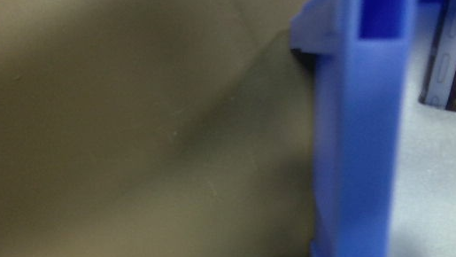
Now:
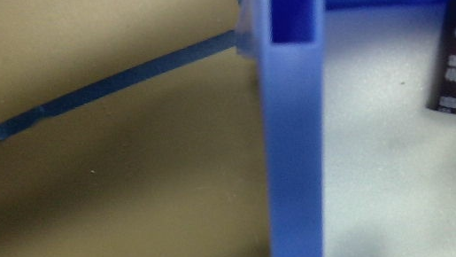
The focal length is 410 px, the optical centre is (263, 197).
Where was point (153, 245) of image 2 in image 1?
[88, 222]
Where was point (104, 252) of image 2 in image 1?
[28, 237]
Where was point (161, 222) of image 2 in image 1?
[93, 191]
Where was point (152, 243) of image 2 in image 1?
[87, 220]
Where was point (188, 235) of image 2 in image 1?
[131, 205]
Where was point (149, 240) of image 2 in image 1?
[82, 217]
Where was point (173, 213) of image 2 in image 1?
[106, 177]
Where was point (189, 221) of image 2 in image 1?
[130, 186]
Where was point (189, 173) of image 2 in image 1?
[117, 120]
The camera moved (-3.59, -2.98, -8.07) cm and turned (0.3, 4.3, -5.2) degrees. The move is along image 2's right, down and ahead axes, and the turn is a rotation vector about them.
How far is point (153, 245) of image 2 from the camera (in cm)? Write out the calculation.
Match in image 1: (88, 222)
Lens distortion: small
With the camera's turn undone = (88, 222) rotated by (-0.3, -4.3, 5.2) degrees = (49, 207)
Disparity in x = 49 - 153 = -104 px
Pixels from centre = 49 - 263 = -214 px
Depth = (focal length * move right - pixels from centre * move ahead) / disparity = (410 * (-3.59) - (-214) * (-8.07)) / (-104) = (-1471.9 - 1726.98) / (-104) = -3198.88 / (-104) = 30.8 cm
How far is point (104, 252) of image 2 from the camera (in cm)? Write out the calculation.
Match in image 1: (28, 237)
Lens distortion: small
With the camera's turn undone = (28, 237) rotated by (-0.3, -4.3, 5.2) degrees = (-18, 217)
Disparity in x = -18 - 104 = -122 px
Pixels from centre = -18 - 263 = -281 px
Depth = (focal length * move right - pixels from centre * move ahead) / disparity = (410 * (-3.59) - (-281) * (-8.07)) / (-122) = (-1471.9 - 2267.67) / (-122) = -3739.57 / (-122) = 30.7 cm
